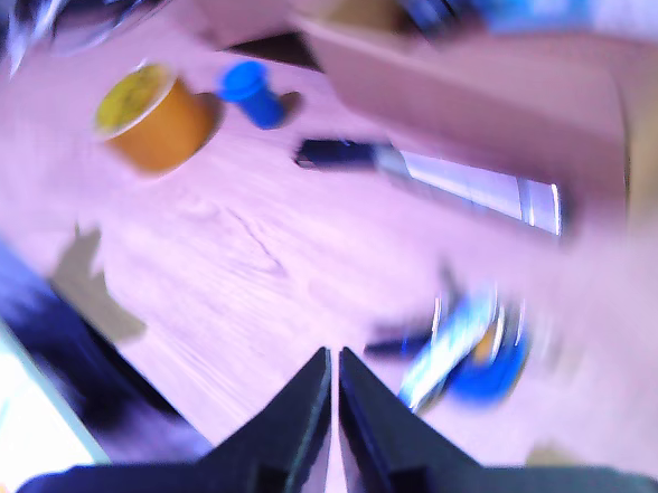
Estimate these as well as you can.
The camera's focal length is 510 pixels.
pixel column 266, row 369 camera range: 27.7cm.
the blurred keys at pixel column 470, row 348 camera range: 22.7cm.
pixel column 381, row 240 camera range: 29.0cm.
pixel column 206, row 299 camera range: 32.4cm.
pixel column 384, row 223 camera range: 29.5cm.
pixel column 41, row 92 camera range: 64.0cm.
